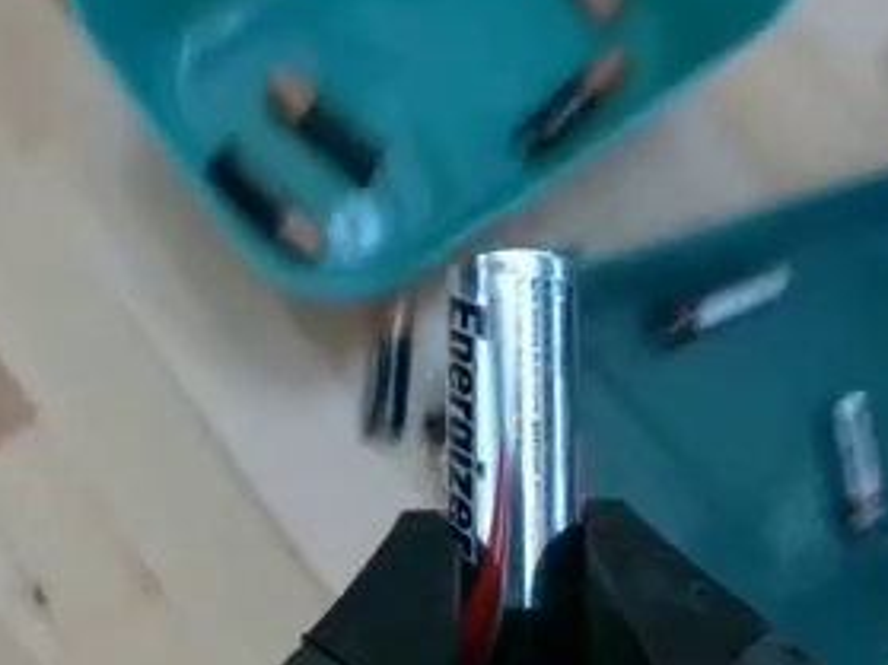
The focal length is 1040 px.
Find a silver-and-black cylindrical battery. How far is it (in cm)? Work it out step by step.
Pixel: (514, 462)
Endpoints: (446, 502), (580, 498)
Size in the image = √((580 − 446)² + (502 − 498)²) = 134 px
True size ≈ 1.3 cm
Depth = focal length × true size ÷ size in the image = 1040 × 1.3 ÷ 134 = 10.1 cm
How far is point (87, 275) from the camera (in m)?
0.360
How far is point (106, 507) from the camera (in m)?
0.348
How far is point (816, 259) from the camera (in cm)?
38.9
